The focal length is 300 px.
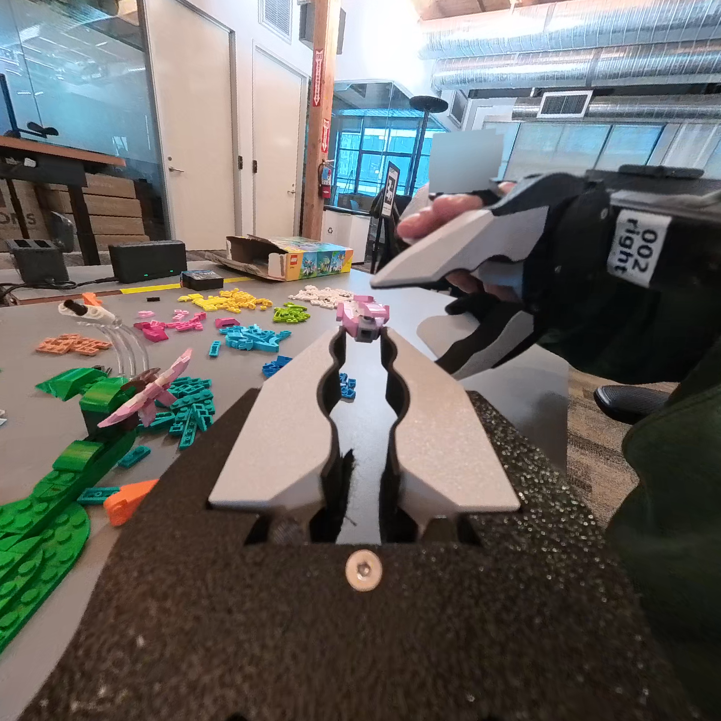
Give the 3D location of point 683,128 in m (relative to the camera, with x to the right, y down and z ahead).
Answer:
(4.545, -3.271, 4.260)

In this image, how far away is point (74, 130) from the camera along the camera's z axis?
2.737 meters

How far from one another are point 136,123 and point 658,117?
6.578 metres

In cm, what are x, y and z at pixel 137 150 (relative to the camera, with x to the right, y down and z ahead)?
(-232.9, -219.6, 315.6)

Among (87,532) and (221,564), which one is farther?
(87,532)

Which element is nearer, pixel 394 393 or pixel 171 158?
pixel 394 393

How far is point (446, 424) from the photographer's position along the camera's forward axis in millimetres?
82

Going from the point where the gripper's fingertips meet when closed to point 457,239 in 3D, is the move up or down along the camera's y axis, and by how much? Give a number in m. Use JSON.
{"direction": "up", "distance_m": 0.040}

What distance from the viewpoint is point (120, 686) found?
3.8 centimetres

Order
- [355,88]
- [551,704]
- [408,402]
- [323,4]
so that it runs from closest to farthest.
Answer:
1. [551,704]
2. [408,402]
3. [323,4]
4. [355,88]

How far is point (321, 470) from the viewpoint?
70 mm

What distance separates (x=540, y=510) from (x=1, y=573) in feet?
0.656

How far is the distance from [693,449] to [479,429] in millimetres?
180

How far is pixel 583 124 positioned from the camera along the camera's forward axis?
4.914m

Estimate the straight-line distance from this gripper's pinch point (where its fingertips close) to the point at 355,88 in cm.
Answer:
608.7

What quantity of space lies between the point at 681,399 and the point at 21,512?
38.9 centimetres

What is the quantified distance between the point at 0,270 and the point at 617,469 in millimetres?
1989

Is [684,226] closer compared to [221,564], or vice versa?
[221,564]

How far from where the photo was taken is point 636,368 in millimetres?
277

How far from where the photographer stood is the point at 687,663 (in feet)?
0.430

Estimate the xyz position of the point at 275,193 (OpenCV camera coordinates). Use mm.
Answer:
(-1316, -2583, 4682)

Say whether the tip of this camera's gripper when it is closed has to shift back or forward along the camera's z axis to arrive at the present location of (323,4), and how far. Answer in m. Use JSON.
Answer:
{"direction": "forward", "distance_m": 2.714}

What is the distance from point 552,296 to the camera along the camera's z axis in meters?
0.188

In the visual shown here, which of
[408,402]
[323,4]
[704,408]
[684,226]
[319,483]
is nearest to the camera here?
[319,483]

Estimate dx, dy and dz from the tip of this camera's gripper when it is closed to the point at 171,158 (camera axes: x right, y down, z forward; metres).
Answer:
(-2.137, -2.262, 3.260)

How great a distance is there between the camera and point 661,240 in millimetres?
160

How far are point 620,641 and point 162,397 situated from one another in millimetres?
230
